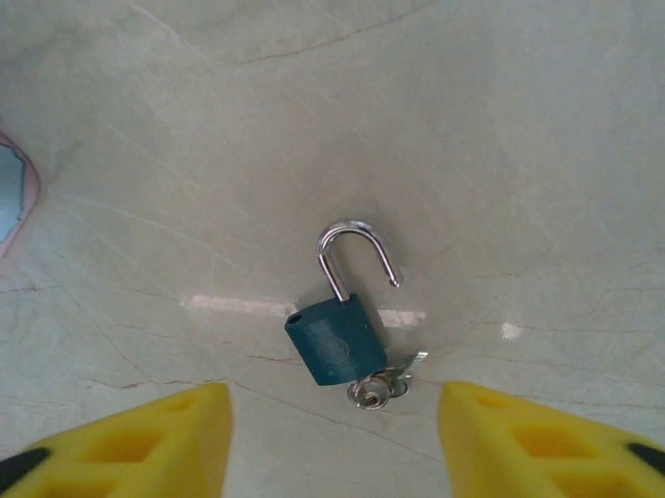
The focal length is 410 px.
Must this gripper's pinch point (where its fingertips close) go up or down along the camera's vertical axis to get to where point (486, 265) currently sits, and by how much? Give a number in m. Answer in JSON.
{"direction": "up", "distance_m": 0.031}

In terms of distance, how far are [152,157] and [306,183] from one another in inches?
1.88

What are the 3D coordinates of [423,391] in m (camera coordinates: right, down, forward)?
(0.032, 0.048, 0.137)

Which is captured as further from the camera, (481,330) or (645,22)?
(481,330)

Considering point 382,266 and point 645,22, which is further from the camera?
point 382,266

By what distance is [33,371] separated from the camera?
0.179 m

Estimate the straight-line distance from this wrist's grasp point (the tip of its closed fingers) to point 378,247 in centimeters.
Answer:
4.4

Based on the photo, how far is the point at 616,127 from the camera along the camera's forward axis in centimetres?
9.3

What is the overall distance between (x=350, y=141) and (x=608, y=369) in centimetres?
10.0

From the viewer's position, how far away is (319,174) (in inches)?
4.45

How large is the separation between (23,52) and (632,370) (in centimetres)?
19.9

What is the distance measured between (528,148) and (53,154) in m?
0.139

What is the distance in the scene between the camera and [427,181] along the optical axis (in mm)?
107

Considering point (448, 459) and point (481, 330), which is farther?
point (481, 330)

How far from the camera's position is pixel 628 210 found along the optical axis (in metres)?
0.100

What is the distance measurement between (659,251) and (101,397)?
207 mm

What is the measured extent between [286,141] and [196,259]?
0.051 meters

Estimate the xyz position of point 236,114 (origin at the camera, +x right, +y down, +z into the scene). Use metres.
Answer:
(-0.025, -0.037, 0.111)

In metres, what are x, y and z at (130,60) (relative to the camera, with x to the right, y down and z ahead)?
(-0.054, -0.052, 0.111)

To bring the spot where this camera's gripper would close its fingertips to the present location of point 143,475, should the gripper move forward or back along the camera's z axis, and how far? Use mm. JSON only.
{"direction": "back", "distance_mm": 35}

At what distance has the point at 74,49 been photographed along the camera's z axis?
11.3 cm

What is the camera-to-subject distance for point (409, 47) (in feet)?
0.312

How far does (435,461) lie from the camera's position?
5.89 inches

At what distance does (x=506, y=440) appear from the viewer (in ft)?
0.213

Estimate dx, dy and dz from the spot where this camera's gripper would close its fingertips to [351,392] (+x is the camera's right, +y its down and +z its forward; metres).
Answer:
(0.007, 0.014, 0.048)
